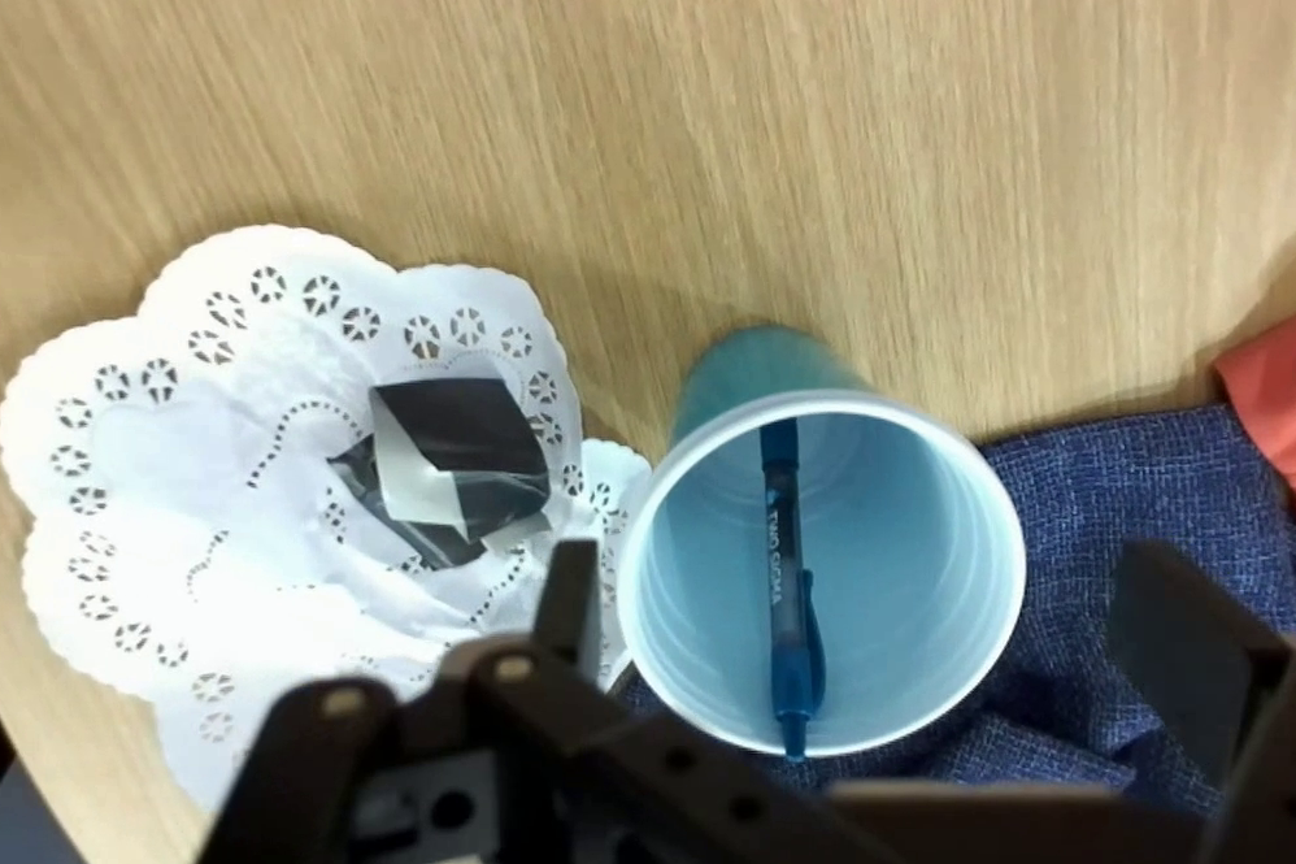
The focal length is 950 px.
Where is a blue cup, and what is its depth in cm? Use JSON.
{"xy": [910, 534], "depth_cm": 27.3}
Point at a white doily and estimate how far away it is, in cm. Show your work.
Pixel: (225, 586)
Opposite edges: (24, 581), (578, 407)
Apparent span = √((578 − 24)² + (581 − 407)²) = 581 px
Actual span ≈ 20.8 cm
Depth = focal length × actual span / apparent span = 950 × 20.8 / 581 = 34.0 cm
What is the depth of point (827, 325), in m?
0.33
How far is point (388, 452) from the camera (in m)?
0.28
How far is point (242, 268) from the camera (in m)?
0.30
